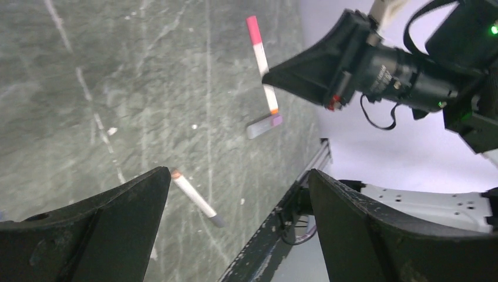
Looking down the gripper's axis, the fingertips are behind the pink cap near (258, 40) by 194 mm.
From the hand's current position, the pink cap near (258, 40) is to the right.
